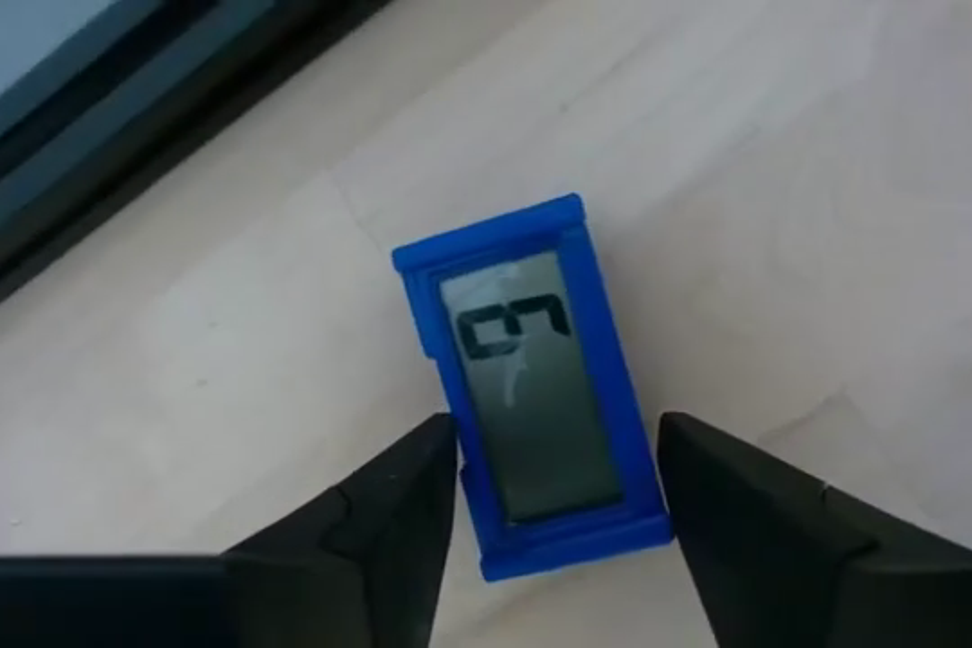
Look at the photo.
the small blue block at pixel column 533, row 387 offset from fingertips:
left 4 mm / up 11 mm / back 4 mm
